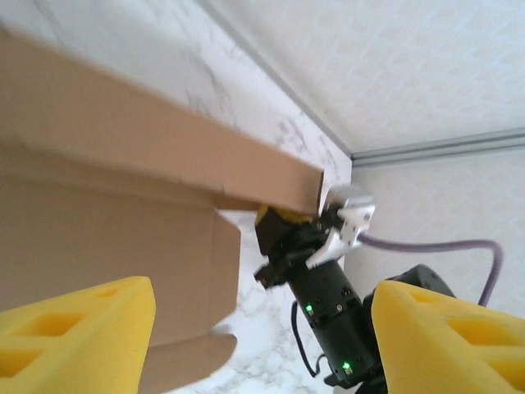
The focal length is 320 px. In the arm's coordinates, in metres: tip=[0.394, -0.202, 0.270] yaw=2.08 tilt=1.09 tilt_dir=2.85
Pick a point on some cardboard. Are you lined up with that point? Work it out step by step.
Cardboard: at (92, 137)
Where the gripper would land if lowered straight down: (2, 260)
Error right in the picture: about -0.004 m
Error up in the picture: about 0.070 m
Picture right, in the arm's axes = (cos(yaw), sin(yaw)) = (cos(2.08), sin(2.08)) = (-0.487, 0.873)
Picture up, in the arm's axes = (-sin(yaw), cos(yaw)) = (-0.873, -0.487)
Move = error right * picture right + error up * picture up = -0.004 * (-0.487, 0.873) + 0.070 * (-0.873, -0.487) = (-0.059, -0.038) m
Target = tip + move = (0.394, -0.202) + (-0.059, -0.038) = (0.335, -0.240) m
Distance to move = sqrt((-0.059)^2 + (-0.038)^2) = 0.070 m
Lined up (within 0.02 m)? 0.070 >= 0.02, so no
